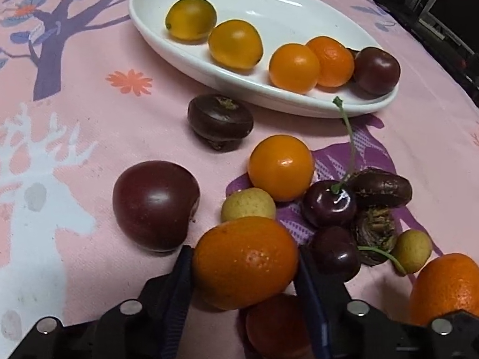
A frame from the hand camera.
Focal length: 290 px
After rotating the image 360 degrees, does the dark plum at pixel (x=377, y=71) appear to the left of the large plum at pixel (x=154, y=205)?
(A) yes
(B) no
(B) no
Viewing this photo on a small screen that starts at the top and scrolls down, which of the large plum at pixel (x=154, y=205) or the orange citrus fruit at pixel (x=248, y=273) comes into view last?
(A) the orange citrus fruit
(B) the large plum
(A) the orange citrus fruit
Starting above the large plum at pixel (x=154, y=205), does the gripper need to move right in the image to reach the dark plum at pixel (x=377, y=71)?
(A) yes
(B) no
(A) yes
